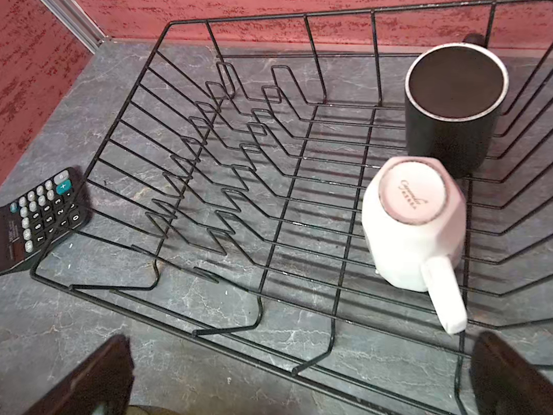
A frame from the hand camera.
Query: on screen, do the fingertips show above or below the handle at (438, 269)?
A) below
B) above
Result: A
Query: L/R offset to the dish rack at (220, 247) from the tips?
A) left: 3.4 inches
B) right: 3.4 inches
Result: A
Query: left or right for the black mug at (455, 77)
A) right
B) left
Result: A
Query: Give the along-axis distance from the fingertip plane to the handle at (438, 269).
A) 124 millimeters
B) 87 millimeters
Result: A
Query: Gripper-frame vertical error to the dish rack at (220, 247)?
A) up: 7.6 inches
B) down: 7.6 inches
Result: B
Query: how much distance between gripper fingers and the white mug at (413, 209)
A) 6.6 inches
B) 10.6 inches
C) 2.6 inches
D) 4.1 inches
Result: A
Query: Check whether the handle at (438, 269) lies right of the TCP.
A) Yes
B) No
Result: A
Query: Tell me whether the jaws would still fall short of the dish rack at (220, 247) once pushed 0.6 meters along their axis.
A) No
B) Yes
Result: A
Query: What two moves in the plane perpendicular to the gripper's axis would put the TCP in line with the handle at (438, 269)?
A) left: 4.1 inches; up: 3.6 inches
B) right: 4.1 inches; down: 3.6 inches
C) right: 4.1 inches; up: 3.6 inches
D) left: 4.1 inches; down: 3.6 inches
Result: B
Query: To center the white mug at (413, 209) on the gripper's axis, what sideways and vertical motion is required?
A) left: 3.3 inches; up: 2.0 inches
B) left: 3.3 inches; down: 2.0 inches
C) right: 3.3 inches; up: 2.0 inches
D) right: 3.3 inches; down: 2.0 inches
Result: D
